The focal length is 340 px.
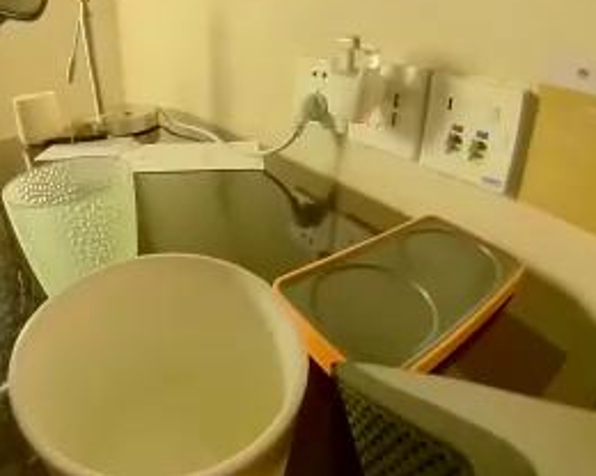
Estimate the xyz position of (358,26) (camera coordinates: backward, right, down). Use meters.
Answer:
(-0.354, 0.079, -0.226)

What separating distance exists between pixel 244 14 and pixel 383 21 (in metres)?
0.27

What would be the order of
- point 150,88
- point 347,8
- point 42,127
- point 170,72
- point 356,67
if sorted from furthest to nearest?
point 150,88, point 170,72, point 42,127, point 347,8, point 356,67

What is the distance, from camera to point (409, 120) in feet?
1.13

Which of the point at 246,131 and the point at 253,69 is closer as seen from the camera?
the point at 253,69

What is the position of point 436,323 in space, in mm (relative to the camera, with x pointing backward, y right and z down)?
(-217, 84, 51)

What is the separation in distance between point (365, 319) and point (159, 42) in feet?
2.87

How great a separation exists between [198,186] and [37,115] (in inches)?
14.92

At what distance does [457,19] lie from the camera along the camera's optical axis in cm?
27.8

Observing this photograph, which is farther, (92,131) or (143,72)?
(143,72)

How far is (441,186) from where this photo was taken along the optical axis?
34.5 centimetres

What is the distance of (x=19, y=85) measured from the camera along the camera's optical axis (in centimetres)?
86.0

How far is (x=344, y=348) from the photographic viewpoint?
0.20m

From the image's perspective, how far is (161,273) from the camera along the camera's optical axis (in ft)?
0.36

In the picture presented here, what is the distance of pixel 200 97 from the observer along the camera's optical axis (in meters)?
0.68

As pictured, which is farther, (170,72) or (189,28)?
(170,72)

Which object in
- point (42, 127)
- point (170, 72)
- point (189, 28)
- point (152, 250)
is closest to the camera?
point (152, 250)

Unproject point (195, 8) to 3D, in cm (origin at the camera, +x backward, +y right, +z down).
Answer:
(-59.2, -17.8, -46.8)

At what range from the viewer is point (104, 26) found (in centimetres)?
97.0

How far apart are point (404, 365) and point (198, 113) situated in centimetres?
67.2

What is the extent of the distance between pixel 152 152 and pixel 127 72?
0.83 m

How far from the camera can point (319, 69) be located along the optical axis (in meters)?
0.41

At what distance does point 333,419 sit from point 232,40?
0.57 meters
